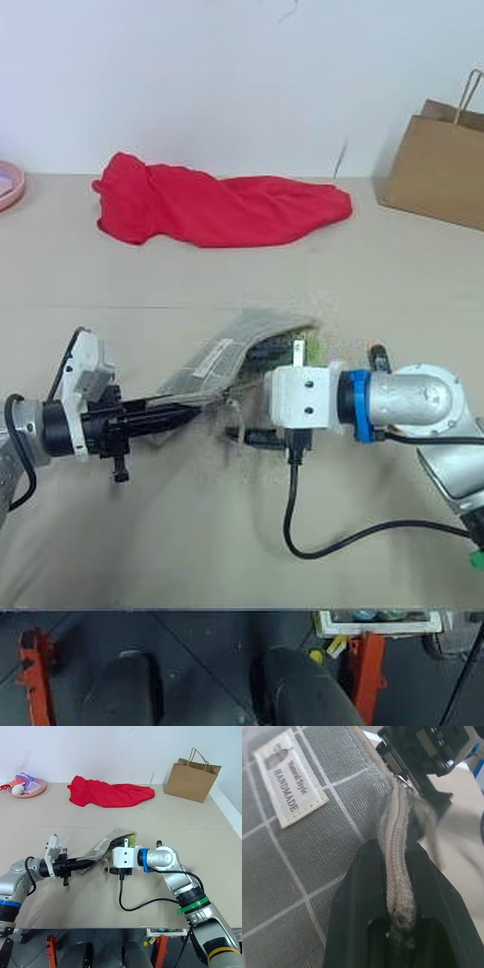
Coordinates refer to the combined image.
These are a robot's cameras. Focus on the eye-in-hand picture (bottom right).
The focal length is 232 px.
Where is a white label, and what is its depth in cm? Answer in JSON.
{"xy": [290, 778], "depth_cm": 11.4}
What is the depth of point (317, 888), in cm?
9.2
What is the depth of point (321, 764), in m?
0.111
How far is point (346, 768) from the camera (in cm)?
10.8
